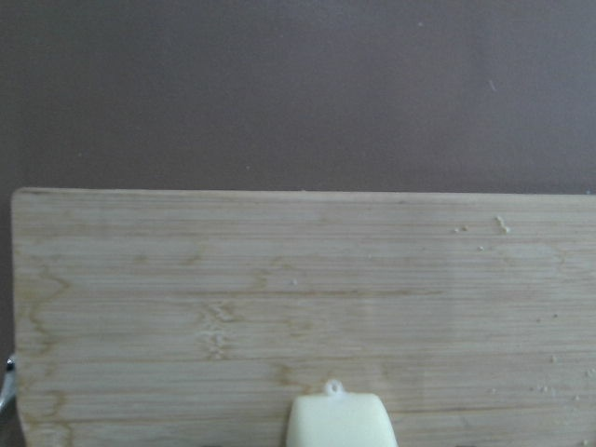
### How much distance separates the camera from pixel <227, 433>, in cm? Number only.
16

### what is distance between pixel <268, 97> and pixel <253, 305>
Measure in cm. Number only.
8

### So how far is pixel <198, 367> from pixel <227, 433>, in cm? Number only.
3

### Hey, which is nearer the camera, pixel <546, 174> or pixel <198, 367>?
pixel <198, 367>

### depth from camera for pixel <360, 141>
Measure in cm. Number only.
18

